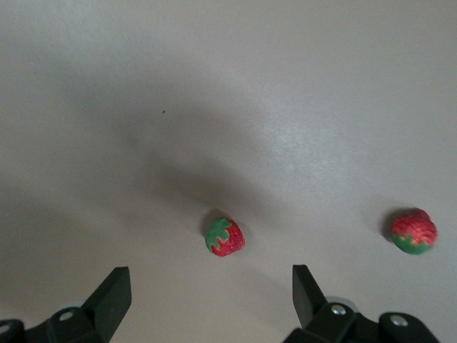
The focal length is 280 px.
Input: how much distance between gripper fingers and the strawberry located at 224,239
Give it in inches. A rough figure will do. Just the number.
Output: 2
